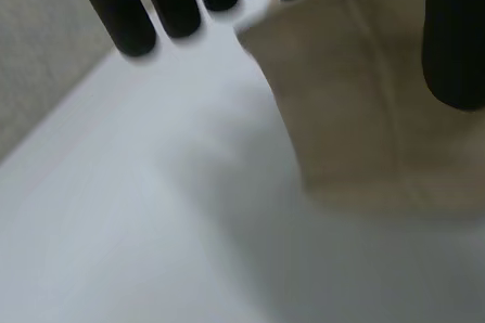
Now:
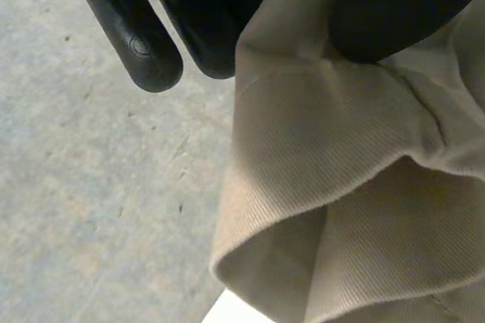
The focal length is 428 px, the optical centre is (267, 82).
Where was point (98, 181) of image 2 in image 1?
out of view
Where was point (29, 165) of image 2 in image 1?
out of view
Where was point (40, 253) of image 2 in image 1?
out of view
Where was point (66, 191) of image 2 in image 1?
out of view
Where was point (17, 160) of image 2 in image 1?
out of view
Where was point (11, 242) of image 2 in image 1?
out of view
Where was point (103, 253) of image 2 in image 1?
out of view
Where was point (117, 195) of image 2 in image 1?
out of view
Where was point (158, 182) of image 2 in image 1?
out of view
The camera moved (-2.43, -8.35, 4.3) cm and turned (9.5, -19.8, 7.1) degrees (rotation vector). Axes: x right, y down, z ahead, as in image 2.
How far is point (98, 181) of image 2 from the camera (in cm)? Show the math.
Same point in image 1: out of view, so can't triangulate
Depth by eye ≈ 47.1 cm
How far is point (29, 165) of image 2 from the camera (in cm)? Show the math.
Same point in image 1: out of view, so can't triangulate
Depth by eye ≈ 45.4 cm
